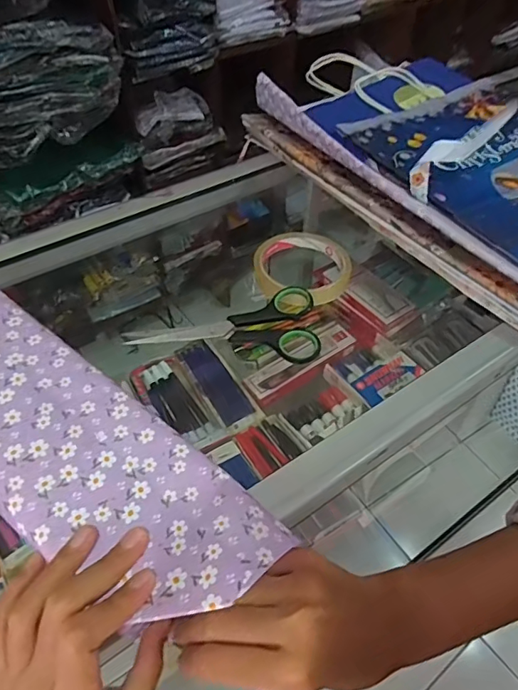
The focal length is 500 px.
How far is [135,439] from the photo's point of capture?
28.3 cm

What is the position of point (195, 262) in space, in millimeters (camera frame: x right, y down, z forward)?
(-214, -279, 1668)

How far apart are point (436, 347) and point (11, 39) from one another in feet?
3.090

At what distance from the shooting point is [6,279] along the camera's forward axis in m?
1.135

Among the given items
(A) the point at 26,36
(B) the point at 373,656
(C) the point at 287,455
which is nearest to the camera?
(B) the point at 373,656

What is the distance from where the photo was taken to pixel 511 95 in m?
0.626

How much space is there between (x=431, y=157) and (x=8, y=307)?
411 millimetres

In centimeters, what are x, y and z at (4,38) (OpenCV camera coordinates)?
(-47.1, -56.8, 92.0)

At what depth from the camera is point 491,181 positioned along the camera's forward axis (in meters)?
0.539

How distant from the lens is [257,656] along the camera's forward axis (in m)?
0.230

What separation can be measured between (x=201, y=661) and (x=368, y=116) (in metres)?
0.643

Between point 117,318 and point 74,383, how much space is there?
4.263 feet

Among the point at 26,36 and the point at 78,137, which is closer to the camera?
the point at 26,36

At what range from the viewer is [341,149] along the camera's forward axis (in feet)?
1.716

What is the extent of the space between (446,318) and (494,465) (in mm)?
1002

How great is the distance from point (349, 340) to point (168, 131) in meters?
0.844

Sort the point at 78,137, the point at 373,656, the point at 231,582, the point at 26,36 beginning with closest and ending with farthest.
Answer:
the point at 231,582 → the point at 373,656 → the point at 26,36 → the point at 78,137

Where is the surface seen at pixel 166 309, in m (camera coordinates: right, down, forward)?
(-0.342, -0.131, 1.845)

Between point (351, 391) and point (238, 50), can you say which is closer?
point (351, 391)

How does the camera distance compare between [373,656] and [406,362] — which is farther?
[406,362]

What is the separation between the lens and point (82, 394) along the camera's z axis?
302mm

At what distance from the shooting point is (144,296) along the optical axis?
1.568 m

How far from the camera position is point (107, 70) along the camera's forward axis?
105.1cm
